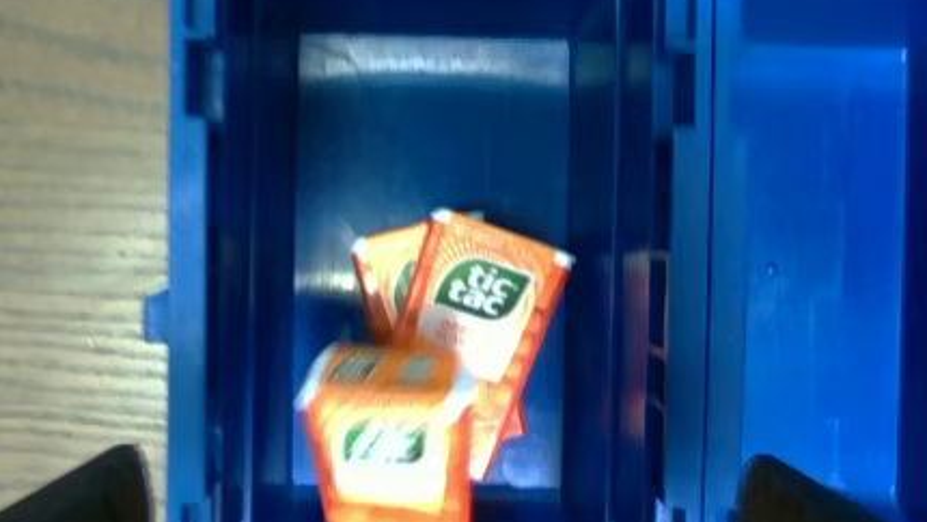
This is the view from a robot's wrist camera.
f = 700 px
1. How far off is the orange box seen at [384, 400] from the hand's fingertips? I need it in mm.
60 mm.
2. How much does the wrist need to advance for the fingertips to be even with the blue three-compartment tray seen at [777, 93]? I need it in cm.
14.5 cm.
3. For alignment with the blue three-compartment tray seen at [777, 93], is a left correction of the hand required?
Nope.
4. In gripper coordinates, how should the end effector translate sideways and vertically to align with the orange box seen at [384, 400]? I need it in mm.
Left: 13 mm / down: 27 mm.
